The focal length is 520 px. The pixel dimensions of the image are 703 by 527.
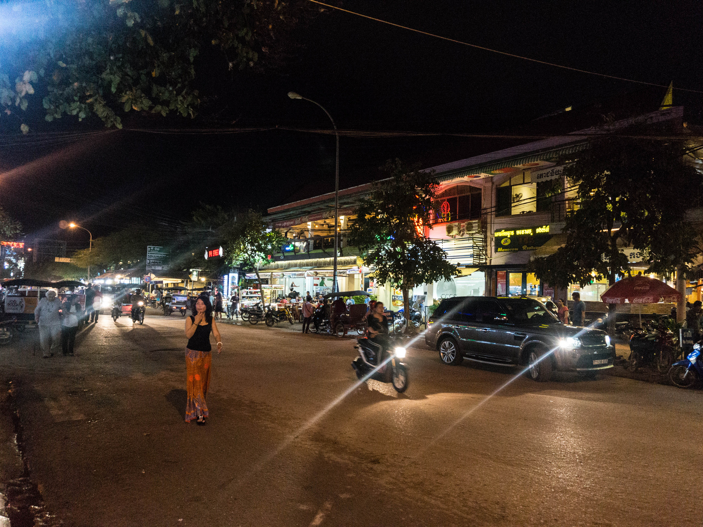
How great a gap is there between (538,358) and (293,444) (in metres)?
6.95

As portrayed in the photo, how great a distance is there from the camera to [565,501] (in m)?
4.50

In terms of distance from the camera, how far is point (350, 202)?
31993 mm

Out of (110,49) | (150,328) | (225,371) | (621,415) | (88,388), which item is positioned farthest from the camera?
(150,328)

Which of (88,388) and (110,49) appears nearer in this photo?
(110,49)

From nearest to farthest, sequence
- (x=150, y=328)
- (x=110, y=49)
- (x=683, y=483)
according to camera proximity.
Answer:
(x=683, y=483)
(x=110, y=49)
(x=150, y=328)

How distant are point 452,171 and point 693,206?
40.4 ft

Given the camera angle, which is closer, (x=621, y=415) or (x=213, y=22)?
(x=213, y=22)

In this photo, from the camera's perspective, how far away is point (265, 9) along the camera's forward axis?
6.59 m

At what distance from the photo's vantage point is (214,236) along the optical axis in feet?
156

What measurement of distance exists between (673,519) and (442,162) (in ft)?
80.4

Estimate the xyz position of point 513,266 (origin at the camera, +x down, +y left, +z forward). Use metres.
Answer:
(0.13, -7.58, 23.97)

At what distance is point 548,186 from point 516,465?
1807 cm

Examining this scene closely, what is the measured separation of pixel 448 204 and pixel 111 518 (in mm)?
25246

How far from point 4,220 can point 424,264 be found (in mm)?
21218

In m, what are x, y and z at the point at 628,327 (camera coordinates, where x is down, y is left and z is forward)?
(2.07, -8.98, 16.56)

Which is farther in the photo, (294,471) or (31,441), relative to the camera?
(31,441)

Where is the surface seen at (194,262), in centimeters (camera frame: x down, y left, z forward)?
(-6, 1433, 4760)

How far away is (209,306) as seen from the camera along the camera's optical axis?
741 cm

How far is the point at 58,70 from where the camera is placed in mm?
5730

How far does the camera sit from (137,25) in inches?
227

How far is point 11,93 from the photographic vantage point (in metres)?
5.55

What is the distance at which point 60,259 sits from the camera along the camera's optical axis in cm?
7268
